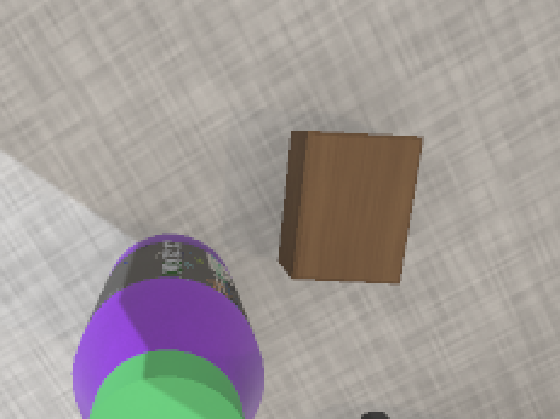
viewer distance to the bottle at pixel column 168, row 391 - 3.8 inches
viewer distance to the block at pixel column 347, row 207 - 7.1 inches
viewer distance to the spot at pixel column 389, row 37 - 8.0 inches
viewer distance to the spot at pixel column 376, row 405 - 8.6 inches
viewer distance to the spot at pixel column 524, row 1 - 8.2 inches
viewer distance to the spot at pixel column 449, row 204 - 8.4 inches
